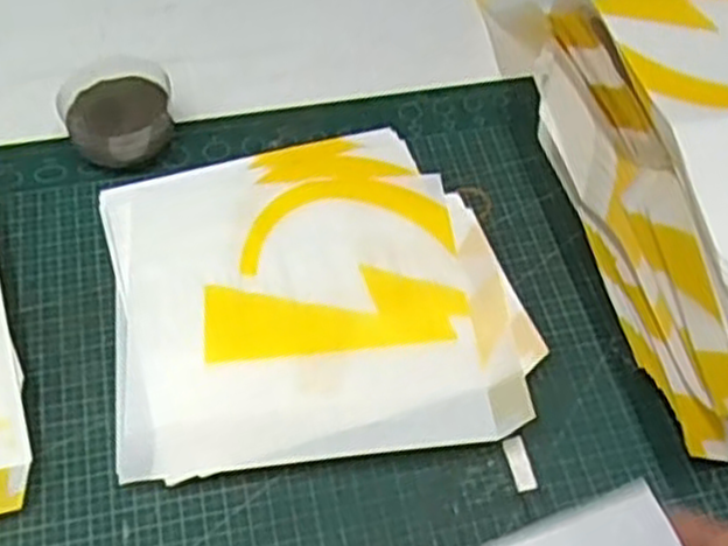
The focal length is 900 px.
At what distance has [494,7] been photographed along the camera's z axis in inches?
25.00

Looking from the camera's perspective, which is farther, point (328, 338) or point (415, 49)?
point (415, 49)

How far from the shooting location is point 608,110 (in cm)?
46.3

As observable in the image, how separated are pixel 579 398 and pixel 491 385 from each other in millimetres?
49

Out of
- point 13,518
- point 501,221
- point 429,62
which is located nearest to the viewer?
point 13,518

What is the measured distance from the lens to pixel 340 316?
0.469 metres

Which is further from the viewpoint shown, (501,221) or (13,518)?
(501,221)

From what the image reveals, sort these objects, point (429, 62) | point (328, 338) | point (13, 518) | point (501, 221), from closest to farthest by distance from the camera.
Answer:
point (13, 518), point (328, 338), point (501, 221), point (429, 62)

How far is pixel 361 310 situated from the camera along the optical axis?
470 mm

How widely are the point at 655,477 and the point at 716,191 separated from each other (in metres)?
0.139

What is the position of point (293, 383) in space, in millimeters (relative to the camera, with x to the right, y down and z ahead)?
(-35, 54, 446)

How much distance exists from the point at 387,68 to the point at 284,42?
3.06 inches

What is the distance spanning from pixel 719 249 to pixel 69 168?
364 mm

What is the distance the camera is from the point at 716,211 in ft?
1.243

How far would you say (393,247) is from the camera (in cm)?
49.2

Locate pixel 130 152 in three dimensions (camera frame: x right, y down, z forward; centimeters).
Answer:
(-13.4, -6.9, 52.2)

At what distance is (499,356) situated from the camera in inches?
17.65

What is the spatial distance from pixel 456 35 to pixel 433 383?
29.1cm

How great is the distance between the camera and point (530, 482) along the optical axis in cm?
42.4

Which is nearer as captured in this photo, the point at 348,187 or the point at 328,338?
the point at 328,338

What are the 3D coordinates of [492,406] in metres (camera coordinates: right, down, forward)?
(0.062, 0.064, 0.427)

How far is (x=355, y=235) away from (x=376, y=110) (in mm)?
112

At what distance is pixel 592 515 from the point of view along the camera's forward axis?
29.9 cm
